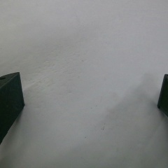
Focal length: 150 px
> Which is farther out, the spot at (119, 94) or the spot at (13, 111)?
It would be the spot at (119, 94).
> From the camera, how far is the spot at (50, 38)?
That's 0.124 meters.
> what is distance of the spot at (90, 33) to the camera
It's roughly 0.128 meters from the lens.
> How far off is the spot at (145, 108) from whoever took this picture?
Its depth is about 0.103 meters.
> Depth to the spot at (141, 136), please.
It's about 0.095 meters away.
